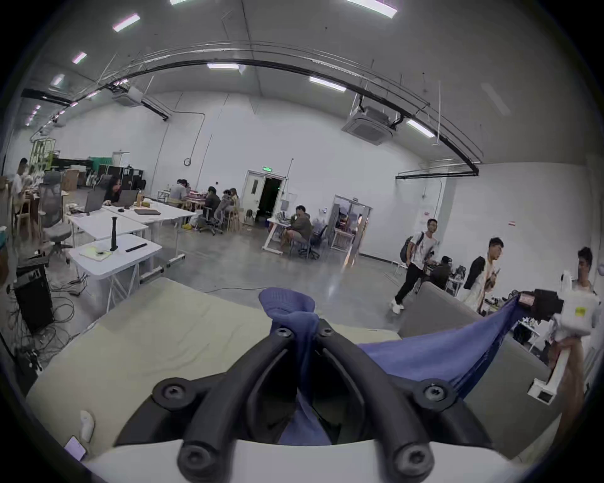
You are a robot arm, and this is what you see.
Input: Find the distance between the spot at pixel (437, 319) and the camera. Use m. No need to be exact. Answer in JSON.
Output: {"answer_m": 0.92}
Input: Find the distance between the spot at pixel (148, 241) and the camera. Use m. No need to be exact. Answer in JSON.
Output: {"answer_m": 1.00}
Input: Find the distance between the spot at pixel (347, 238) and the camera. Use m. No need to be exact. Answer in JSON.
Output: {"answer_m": 7.30}
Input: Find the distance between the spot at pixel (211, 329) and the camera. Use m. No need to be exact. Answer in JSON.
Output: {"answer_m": 0.83}
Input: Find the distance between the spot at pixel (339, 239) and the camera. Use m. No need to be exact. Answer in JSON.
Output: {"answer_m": 7.30}
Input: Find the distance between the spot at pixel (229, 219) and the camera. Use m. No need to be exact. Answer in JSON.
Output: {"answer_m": 5.03}
